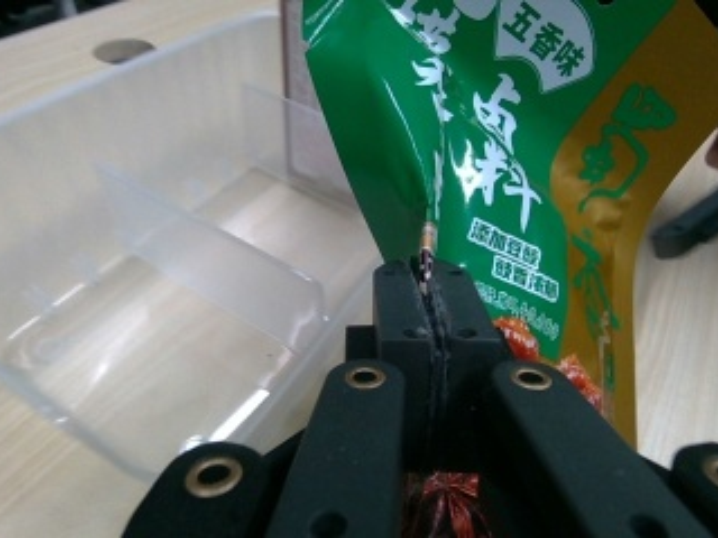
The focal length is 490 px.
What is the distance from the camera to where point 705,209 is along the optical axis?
0.30m

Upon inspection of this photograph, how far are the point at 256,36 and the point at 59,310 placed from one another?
0.601ft

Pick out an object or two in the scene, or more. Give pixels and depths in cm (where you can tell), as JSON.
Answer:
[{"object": "container", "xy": [66, 225], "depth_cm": 23.3}, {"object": "foil bag", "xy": [528, 169]}]

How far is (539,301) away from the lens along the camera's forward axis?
0.13m

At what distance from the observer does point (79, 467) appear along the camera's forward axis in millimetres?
196

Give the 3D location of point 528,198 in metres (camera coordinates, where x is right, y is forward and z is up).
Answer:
(0.048, 0.136, 0.020)

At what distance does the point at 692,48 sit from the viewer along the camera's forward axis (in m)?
0.14

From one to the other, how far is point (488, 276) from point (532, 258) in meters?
0.02

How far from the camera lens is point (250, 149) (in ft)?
1.04

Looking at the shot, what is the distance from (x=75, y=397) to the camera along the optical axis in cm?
21.4

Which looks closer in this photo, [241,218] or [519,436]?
[519,436]

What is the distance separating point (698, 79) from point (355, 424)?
15.8cm

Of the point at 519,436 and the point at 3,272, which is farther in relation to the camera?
the point at 3,272

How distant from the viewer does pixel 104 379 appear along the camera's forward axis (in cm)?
22.1

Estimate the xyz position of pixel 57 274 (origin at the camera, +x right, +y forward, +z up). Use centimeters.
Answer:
(-14.6, 24.0, -0.3)

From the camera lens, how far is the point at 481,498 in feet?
0.24

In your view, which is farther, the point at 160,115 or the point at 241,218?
the point at 241,218

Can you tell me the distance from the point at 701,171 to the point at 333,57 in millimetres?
389
